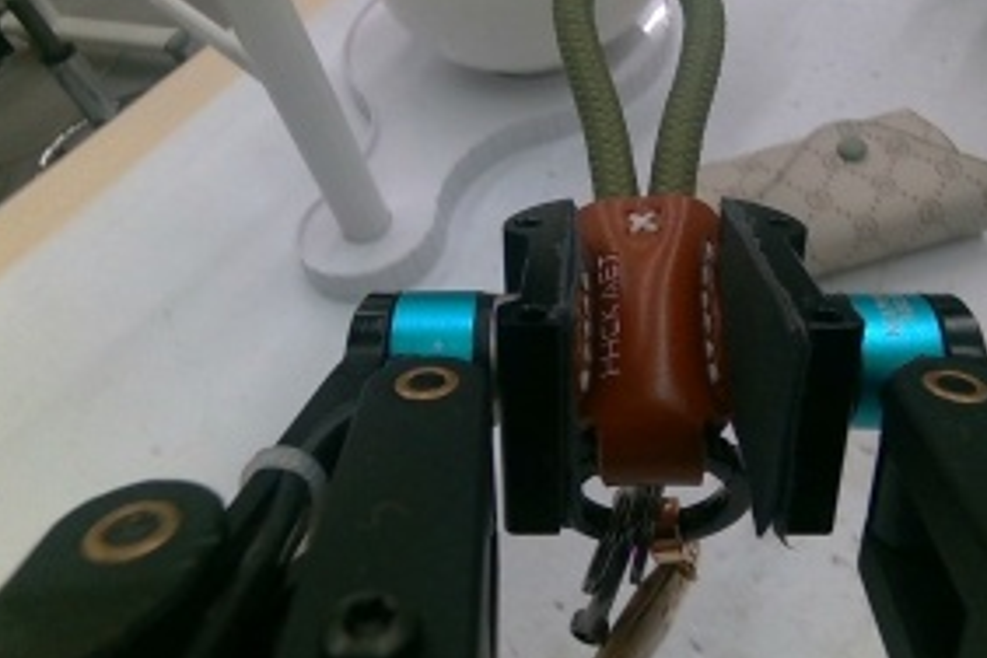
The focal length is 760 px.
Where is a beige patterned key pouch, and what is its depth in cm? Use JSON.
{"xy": [887, 194], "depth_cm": 26.0}
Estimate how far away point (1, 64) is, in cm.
174.8
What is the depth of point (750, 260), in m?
0.091
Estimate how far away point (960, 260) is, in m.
0.277
